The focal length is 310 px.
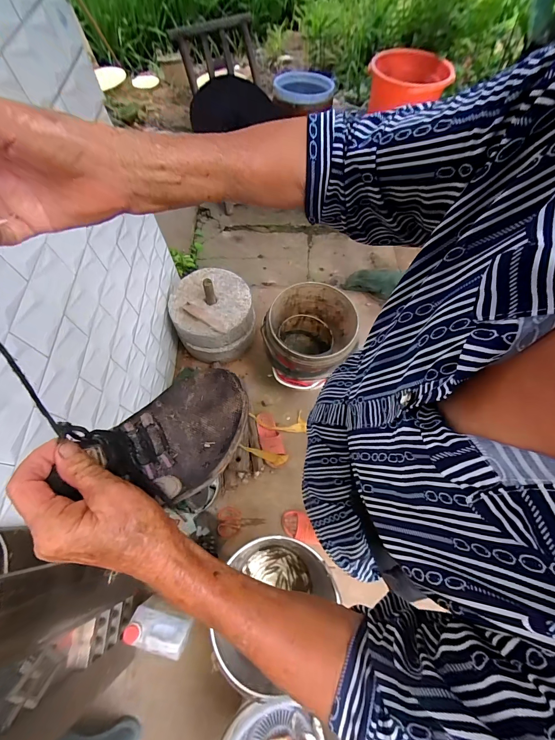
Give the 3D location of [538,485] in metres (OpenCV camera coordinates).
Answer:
(0.111, 0.049, 0.133)

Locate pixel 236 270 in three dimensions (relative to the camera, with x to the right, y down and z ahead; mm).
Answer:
(-222, -541, 1696)

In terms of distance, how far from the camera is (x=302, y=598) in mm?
251

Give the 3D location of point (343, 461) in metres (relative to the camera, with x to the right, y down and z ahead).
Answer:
(0.077, 0.106, 0.363)

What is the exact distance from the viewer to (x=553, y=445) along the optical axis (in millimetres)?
137

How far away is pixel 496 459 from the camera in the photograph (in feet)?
0.49

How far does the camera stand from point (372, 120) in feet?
0.85

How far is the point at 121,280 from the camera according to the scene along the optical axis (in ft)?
2.88

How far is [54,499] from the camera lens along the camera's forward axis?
0.659 feet

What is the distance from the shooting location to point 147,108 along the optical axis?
6.987 feet

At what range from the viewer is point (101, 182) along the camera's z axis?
215mm

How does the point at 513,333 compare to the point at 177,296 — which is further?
the point at 177,296

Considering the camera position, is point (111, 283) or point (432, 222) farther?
point (111, 283)

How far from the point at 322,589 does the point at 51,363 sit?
3.273 feet

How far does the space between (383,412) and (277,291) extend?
1294 mm

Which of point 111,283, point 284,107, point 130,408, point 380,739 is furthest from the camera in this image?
point 284,107

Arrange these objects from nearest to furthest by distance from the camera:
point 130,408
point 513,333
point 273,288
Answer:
point 513,333
point 130,408
point 273,288

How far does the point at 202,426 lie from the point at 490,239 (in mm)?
250

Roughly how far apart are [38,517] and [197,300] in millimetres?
1069

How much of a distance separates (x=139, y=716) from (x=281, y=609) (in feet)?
3.70

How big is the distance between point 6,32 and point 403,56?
2017 millimetres

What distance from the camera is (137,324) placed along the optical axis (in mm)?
985

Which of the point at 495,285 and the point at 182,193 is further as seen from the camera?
the point at 182,193
